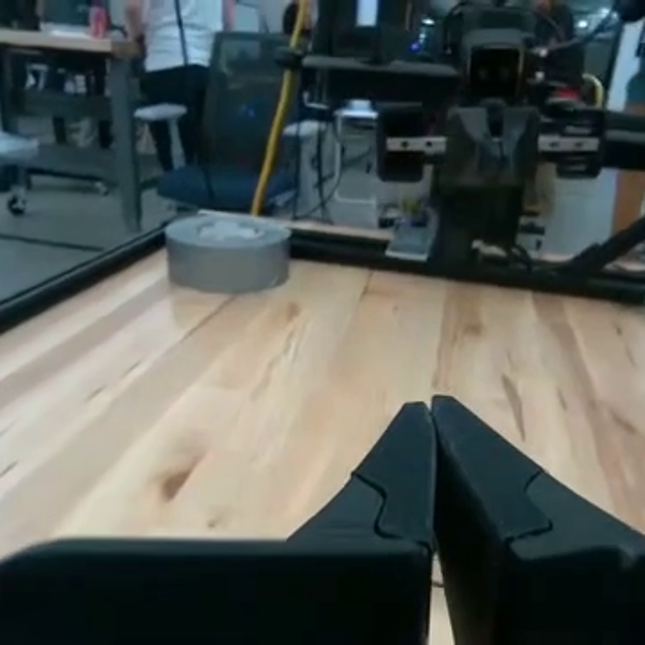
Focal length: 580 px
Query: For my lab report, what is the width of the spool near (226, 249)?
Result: 13.0 cm
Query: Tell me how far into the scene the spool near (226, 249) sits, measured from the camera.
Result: Roughly 61.7 cm from the viewpoint.
